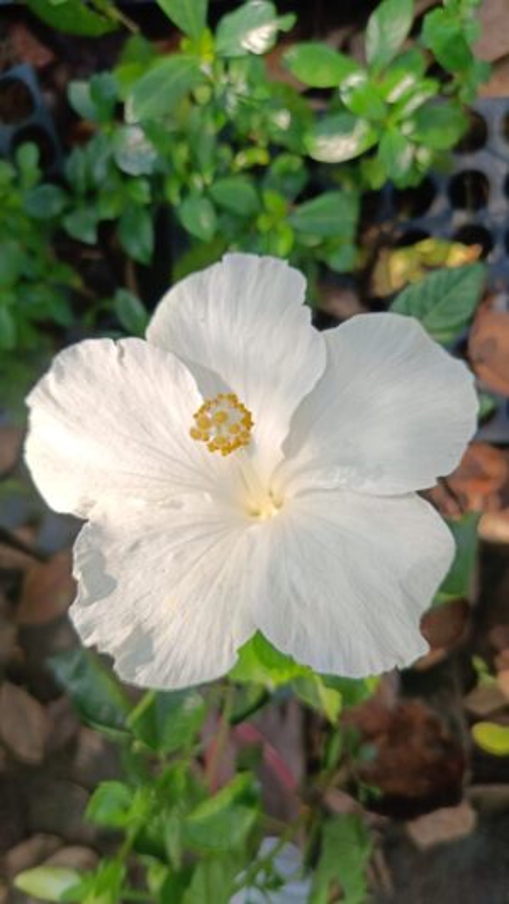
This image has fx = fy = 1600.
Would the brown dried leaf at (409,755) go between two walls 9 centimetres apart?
yes
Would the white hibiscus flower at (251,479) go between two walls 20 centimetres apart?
yes
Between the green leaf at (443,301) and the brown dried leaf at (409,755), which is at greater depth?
the brown dried leaf
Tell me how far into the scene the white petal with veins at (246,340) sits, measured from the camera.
41.7 centimetres
